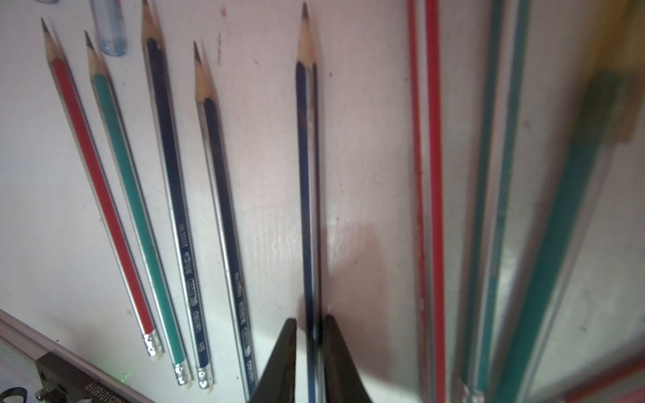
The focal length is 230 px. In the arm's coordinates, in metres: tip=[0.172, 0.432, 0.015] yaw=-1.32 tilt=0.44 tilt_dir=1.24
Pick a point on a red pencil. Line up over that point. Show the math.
Red pencil: pixel (100, 195)
Where the gripper would land: (314, 327)
Offset right in the image ≈ -0.129 m
Offset up in the image ≈ 0.043 m
Image right, in the arm's axes = (cos(yaw), sin(yaw)) = (cos(-1.32), sin(-1.32)) = (0.248, -0.969)
Image up, in the arm's axes = (-sin(yaw), cos(yaw)) = (0.969, 0.248)
Move = offset right * image right + offset up * image up = -0.129 * (0.248, -0.969) + 0.043 * (0.969, 0.248) = (0.010, 0.136) m
New position = tip + move = (0.172, 0.432) + (0.010, 0.136) = (0.182, 0.568) m
Length of the move = sqrt(0.010^2 + 0.136^2) = 0.136 m
Lined up before the move (within 0.02 m)? 0.136 >= 0.02, so no
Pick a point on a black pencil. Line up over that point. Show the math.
Black pencil: pixel (306, 174)
Where the gripper would land: (314, 327)
Offset right in the image ≈ -0.003 m
Offset up in the image ≈ 0.061 m
Image right, in the arm's axes = (cos(yaw), sin(yaw)) = (cos(-1.32), sin(-1.32)) = (0.248, -0.969)
Image up, in the arm's axes = (-sin(yaw), cos(yaw)) = (0.969, 0.248)
Move = offset right * image right + offset up * image up = -0.003 * (0.248, -0.969) + 0.061 * (0.969, 0.248) = (0.058, 0.018) m
New position = tip + move = (0.172, 0.432) + (0.058, 0.018) = (0.230, 0.450) m
Length of the move = sqrt(0.058^2 + 0.018^2) = 0.061 m
Lined up before the move (within 0.02 m)? 0.061 >= 0.02, so no
